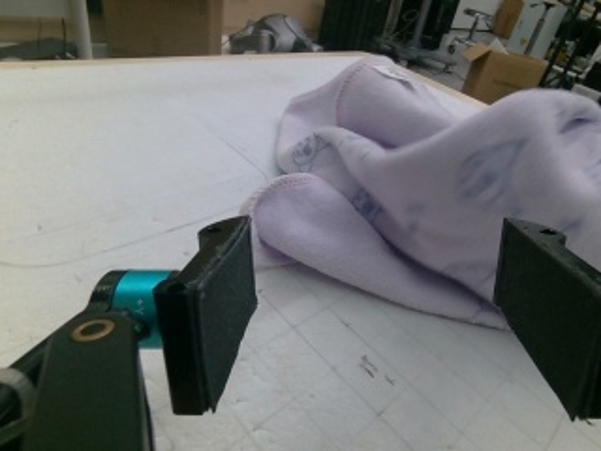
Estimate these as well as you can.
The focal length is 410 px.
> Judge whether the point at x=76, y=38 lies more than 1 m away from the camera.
Yep
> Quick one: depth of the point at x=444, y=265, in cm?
18.6
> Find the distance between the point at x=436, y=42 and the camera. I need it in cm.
357.2
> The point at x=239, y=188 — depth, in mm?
244
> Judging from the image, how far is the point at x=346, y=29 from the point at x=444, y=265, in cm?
280.5
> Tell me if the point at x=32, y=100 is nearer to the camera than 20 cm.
Nope
